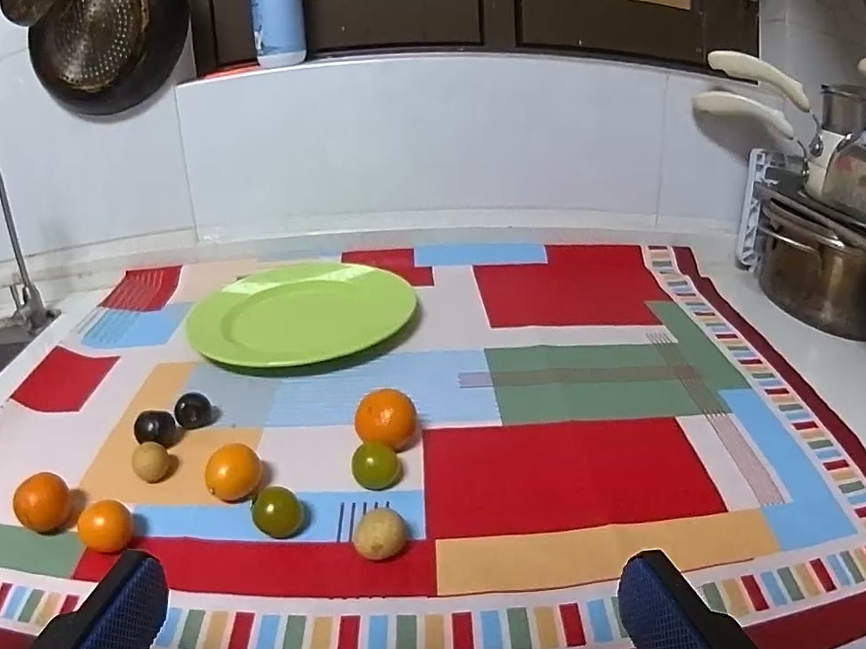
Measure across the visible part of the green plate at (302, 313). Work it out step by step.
Physical span ≈ 21.8 cm
Edges: (188, 338), (413, 290)
Span in the image = √((413 − 188)² + (338 − 290)²) = 230 px
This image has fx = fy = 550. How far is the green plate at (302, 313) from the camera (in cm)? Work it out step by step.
Distance = focal length × physical span ÷ span in the image = 550 × 21.8 ÷ 230 = 52.1 cm
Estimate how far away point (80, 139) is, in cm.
57.3
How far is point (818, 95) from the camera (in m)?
0.48
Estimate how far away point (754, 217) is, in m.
0.57
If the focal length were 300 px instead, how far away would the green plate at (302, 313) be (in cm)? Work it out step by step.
Distance = focal length × physical span ÷ span in the image = 300 × 21.8 ÷ 230 = 28.4 cm
